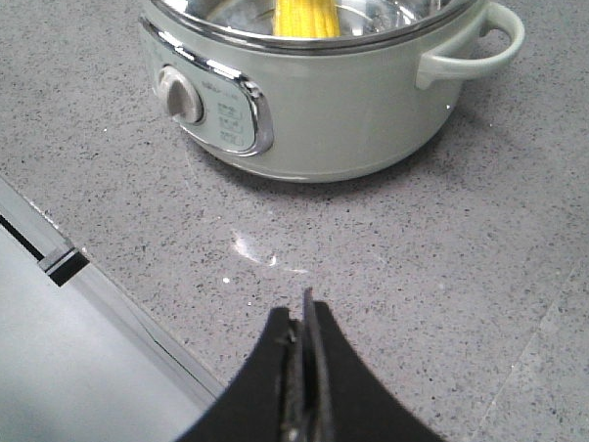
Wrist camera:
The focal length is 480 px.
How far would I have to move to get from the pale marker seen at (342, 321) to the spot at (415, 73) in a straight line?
I don't see a pale marker.
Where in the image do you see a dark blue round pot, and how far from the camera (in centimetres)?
I don't see any dark blue round pot in this image.
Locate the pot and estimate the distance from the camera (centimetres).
(324, 114), 29.2cm
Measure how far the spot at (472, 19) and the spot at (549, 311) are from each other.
about 19.1cm
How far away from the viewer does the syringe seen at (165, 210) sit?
No syringe in view, so I can't say.
